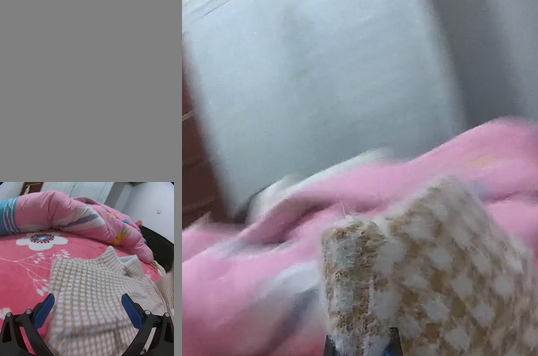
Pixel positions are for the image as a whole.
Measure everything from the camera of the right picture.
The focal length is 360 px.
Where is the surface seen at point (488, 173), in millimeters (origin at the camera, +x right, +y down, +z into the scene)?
(257, -16, 696)

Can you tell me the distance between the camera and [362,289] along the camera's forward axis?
0.383 ft

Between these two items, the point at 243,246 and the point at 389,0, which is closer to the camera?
the point at 243,246

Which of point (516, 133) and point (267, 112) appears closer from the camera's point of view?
point (516, 133)

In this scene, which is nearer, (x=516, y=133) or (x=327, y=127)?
(x=516, y=133)

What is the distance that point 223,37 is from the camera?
7.274ft

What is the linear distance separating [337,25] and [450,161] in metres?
1.54

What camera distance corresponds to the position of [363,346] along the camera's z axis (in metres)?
0.11

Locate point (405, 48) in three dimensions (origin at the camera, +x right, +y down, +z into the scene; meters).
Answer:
(0.250, -0.744, 1.957)

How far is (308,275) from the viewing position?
65.4cm

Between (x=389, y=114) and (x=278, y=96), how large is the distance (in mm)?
710

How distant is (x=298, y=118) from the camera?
2.21 metres

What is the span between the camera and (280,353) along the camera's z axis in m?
0.66

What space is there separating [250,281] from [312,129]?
1623 millimetres

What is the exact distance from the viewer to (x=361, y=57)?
2.02 m

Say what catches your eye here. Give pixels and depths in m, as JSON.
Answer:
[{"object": "pink quilt", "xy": [240, 293], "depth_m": 0.649}]

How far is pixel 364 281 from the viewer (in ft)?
0.39

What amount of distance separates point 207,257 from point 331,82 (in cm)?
157.7
